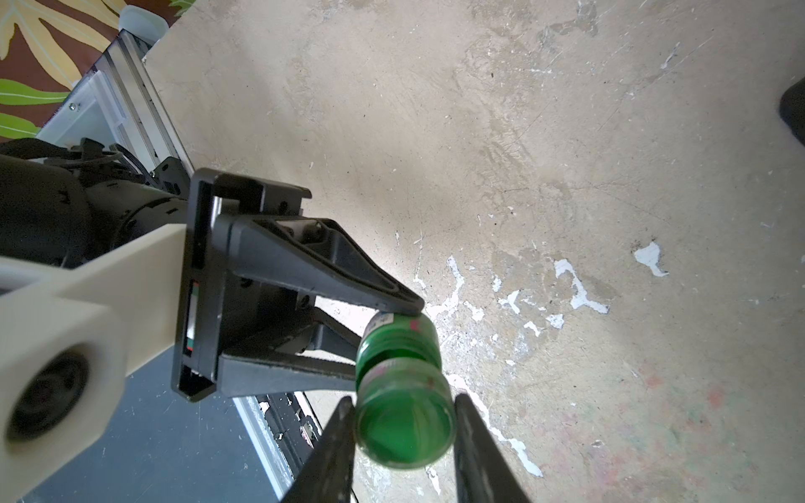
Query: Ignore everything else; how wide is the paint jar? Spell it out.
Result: three centimetres
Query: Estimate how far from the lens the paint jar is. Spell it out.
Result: eight centimetres
